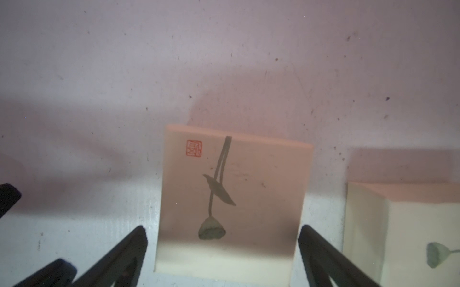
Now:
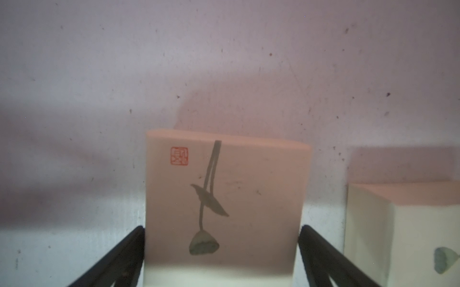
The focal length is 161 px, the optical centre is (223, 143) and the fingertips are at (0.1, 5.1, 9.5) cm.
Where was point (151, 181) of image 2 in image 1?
[168, 169]
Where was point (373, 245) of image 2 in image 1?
[369, 238]
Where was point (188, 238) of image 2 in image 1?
[198, 223]
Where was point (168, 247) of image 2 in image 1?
[179, 230]
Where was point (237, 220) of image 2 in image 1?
[243, 209]
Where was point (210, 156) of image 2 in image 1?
[221, 149]
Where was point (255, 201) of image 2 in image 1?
[259, 192]
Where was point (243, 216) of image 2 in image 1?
[248, 206]
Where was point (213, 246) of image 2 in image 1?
[220, 232]
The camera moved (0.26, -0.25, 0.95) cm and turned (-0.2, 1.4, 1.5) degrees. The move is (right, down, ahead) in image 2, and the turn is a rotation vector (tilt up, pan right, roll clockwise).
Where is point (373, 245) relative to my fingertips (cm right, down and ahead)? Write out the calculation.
Same point in image 1: (369, 238)
Lens distortion: small, but non-square pixels can throw off triangulation
Estimated depth ≈ 10.6 cm
Right of the camera ≈ 9.9 cm
Down from the camera ≈ 6.3 cm
Offset = (right, down, depth) - fingertips = (9.9, 6.3, 10.6) - (0.1, 5.1, 9.5) = (9.8, 1.2, 1.1) cm
Is that point where the fingertips would close? no
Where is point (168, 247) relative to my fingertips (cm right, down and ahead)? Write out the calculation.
Same point in image 1: (179, 230)
Lens distortion: small
Corrected for the turn = (179, 230) rotated by (0.2, -1.4, -1.5) degrees = (177, 231)
Disparity in y = 231 - 247 = -16 px
Pixels from centre = 231 - 143 = 88 px
Depth = (focal length * move down - pixels from centre * move ahead) / disparity = (161 * (-0.25) - 88 * 0.95) / (-16) = (-40.25 - 83.6) / (-16) = -123.85 / (-16) = 7.7 cm
Right of the camera ≈ -2.7 cm
Down from the camera ≈ 4.7 cm
Offset = (right, down, depth) - fingertips = (-2.7, 4.7, 7.7) - (0.1, 5.1, 9.5) = (-2.8, -0.4, -1.8) cm
Is that point where the fingertips would close? maybe
